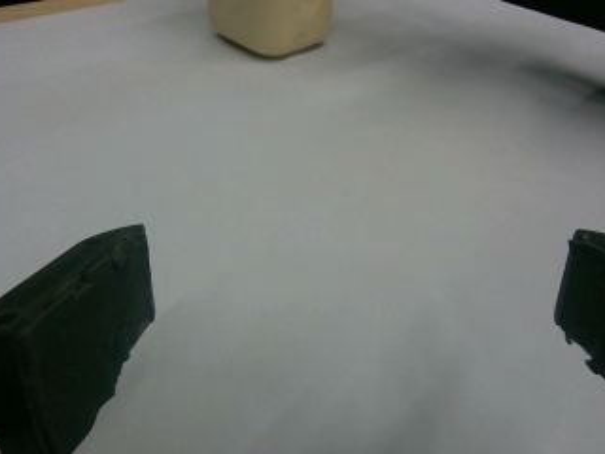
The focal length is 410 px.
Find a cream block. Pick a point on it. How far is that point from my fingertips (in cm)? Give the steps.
Where the fingertips would meet: pixel (350, 254), depth ≈ 11.4 cm
Cream block: pixel (275, 27), depth ≈ 30.8 cm
Ahead = object depth - fingertip depth = 30.8 - 11.4 = 19.4 cm
Right of the fingertips ≈ -4.0 cm
Down from the fingertips ≈ -15.8 cm
Straight-line distance = sqrt(ahead^2 + right^2 + down^2) = sqrt(19.4^2 + (-4.0)^2 + (-15.8)^2) = 25.3 cm
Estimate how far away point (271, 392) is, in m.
0.143
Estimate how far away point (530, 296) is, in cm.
18.6
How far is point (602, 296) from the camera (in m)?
0.074
